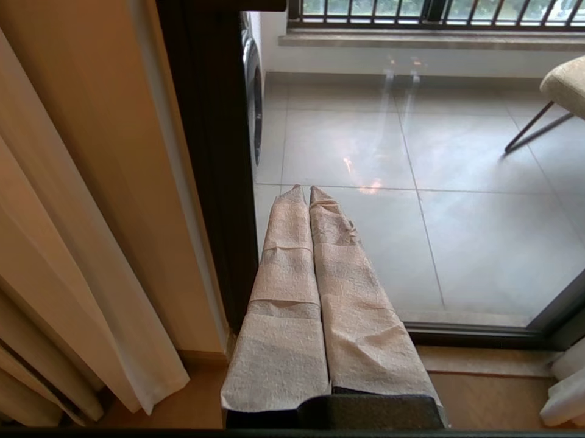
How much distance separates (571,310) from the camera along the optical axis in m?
1.12

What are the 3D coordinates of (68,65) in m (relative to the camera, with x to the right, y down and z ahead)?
(-0.280, -0.193, 0.490)

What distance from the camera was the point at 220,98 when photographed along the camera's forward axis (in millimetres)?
629

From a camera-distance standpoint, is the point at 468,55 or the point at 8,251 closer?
the point at 8,251

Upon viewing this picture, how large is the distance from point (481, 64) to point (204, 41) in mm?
1973

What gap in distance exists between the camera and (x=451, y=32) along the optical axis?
2042 millimetres

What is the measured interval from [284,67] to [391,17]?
0.59 m

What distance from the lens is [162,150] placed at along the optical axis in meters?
0.59

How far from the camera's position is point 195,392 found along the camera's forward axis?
1164mm

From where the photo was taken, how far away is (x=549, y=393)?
115.5 centimetres

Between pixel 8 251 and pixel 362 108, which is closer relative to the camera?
pixel 8 251

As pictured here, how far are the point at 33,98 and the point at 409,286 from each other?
1273mm

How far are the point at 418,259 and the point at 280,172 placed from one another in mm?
694

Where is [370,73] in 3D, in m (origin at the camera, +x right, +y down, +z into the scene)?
(0.425, -0.778, 2.180)

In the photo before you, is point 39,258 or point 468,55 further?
point 468,55

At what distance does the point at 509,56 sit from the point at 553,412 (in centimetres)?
169.9

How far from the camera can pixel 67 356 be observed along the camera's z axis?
2.975 feet

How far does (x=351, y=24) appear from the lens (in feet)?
6.75

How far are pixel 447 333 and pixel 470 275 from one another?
0.29 m

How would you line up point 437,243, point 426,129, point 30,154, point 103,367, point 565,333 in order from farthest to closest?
point 426,129
point 437,243
point 565,333
point 103,367
point 30,154

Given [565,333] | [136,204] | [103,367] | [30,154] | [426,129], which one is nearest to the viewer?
[30,154]

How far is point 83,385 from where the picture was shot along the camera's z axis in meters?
1.00

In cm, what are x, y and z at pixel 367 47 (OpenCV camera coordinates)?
(38.9, -87.5, 207.5)
